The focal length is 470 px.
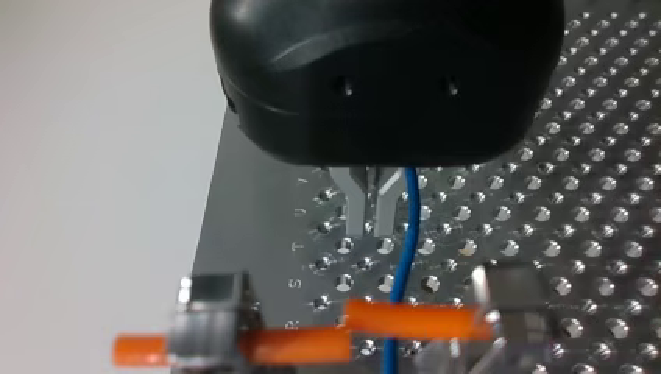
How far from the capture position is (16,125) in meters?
0.30

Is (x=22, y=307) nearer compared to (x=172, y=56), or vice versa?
(x=22, y=307)

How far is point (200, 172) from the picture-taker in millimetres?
267

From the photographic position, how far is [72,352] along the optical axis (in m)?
0.21

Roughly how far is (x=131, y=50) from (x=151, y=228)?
16.5cm

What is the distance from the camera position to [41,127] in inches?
11.74

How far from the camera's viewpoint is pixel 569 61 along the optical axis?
0.31 m

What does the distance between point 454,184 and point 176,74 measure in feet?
0.66

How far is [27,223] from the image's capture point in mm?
249

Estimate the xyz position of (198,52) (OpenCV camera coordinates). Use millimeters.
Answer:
(-97, -106, 338)

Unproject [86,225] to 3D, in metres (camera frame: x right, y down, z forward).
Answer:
(-0.130, 0.012, 0.247)

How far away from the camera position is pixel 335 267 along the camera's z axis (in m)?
0.23

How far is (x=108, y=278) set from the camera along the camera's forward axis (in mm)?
228

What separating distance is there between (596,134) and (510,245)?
96 mm

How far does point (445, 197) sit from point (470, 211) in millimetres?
15

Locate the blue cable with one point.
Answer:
(412, 240)

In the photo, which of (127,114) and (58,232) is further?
(127,114)

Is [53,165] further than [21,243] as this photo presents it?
Yes
